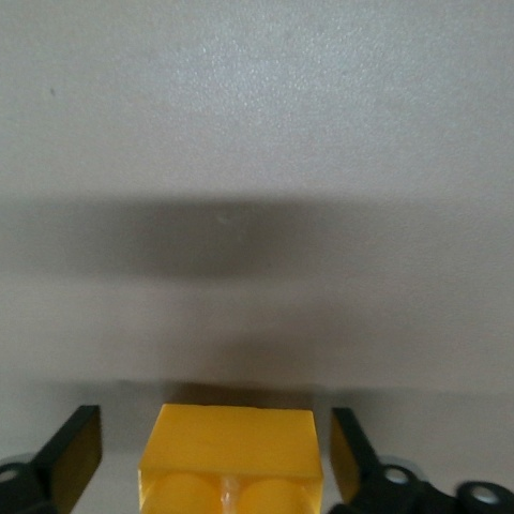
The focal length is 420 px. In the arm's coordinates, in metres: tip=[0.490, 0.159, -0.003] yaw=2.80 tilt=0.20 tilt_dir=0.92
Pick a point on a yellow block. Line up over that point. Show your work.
Yellow block: at (214, 459)
Where the gripper would land: (217, 418)
Error right in the picture ≈ 0.002 m
Error up in the picture ≈ 0.001 m
Picture right, in the arm's axes = (cos(yaw), sin(yaw)) = (cos(2.80), sin(2.80)) = (-0.942, 0.335)
Picture up, in the arm's axes = (-sin(yaw), cos(yaw)) = (-0.335, -0.942)
Move = error right * picture right + error up * picture up = 0.002 * (-0.942, 0.335) + 0.001 * (-0.335, -0.942) = (-0.002, 0.000) m
Goal = tip + move = (0.490, 0.159) + (-0.002, 0.000) = (0.488, 0.159) m
Length of the move = sqrt((-0.002)^2 + 0.000^2) = 0.002 m
Lined up before moving (within 0.02 m)? 0.002 < 0.02, so yes
